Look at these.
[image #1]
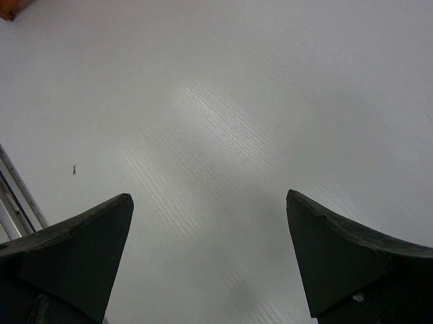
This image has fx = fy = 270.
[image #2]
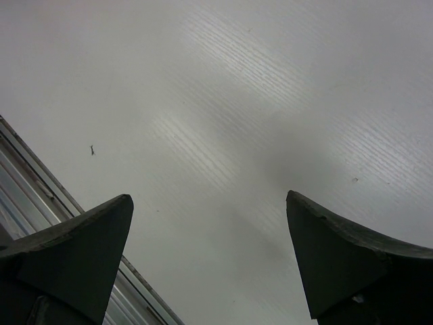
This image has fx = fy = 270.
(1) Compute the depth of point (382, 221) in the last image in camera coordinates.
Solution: 22.1 cm or so.
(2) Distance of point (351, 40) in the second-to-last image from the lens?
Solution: Estimated at 29.5 cm.
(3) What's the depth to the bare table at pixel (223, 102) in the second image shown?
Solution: 26.3 cm.
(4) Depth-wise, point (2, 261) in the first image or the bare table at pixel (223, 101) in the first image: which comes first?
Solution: Point (2, 261) in the first image, I think.
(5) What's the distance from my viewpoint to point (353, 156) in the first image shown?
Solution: Somewhere near 27.2 cm.
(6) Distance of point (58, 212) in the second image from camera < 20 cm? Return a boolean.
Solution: false
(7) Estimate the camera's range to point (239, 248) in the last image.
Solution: I'd say 26.7 cm.
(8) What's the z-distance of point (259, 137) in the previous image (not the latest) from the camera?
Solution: Approximately 29.9 cm.
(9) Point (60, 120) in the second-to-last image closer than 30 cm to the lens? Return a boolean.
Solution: false
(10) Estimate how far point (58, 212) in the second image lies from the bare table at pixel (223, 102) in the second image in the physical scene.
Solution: I get 26.9 cm.
